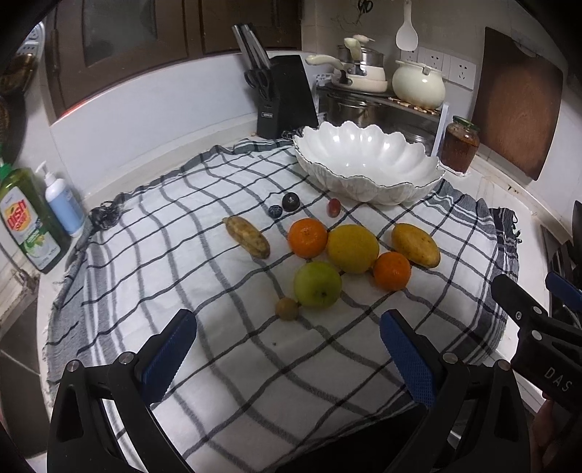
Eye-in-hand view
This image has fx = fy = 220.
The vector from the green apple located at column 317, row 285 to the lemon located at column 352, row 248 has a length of 0.059 m.
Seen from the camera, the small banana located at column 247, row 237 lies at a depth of 0.275 m.
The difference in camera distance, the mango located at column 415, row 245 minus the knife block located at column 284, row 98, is -0.213 m.
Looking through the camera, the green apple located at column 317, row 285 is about 0.211 m away.
